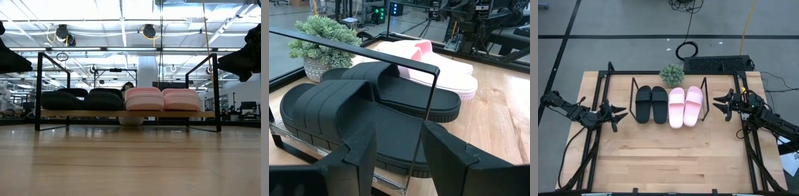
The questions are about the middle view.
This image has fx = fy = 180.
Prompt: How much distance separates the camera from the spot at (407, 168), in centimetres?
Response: around 17.4 cm

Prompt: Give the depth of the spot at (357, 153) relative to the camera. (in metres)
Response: around 0.064 m

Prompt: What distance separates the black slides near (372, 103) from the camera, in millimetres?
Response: around 247 mm

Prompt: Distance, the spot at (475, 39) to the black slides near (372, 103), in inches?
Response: around 23.7 in

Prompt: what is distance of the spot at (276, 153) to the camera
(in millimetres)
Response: around 238 mm

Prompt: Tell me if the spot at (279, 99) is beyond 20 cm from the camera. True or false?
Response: true

